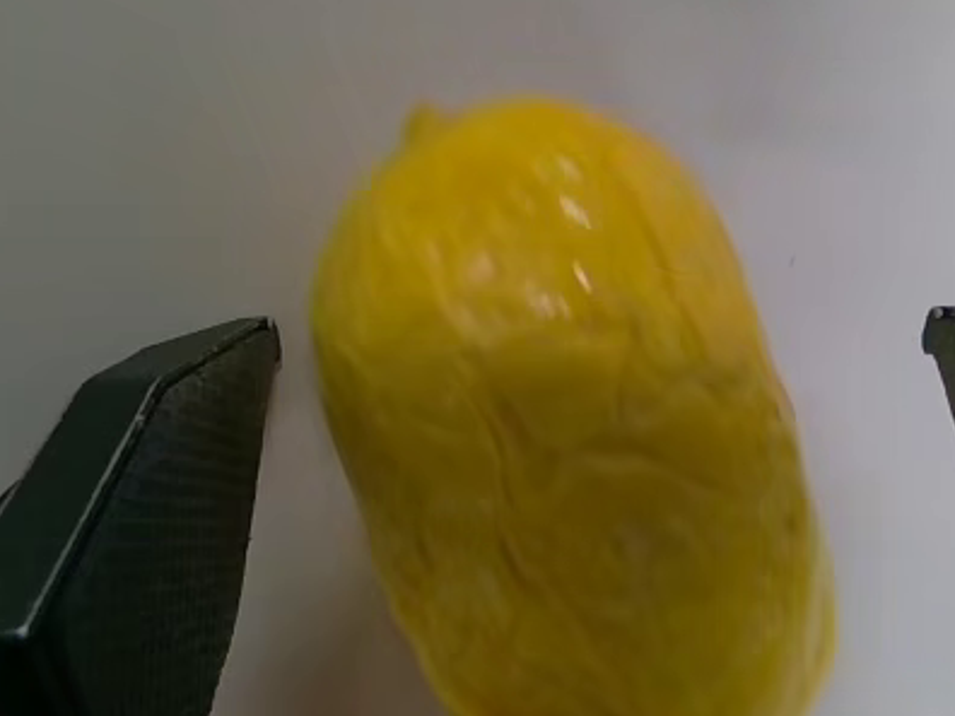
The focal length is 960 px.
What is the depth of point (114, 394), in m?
0.072
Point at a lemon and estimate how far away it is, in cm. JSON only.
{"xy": [555, 401], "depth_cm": 7.9}
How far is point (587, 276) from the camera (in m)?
0.080
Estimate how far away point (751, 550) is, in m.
0.087
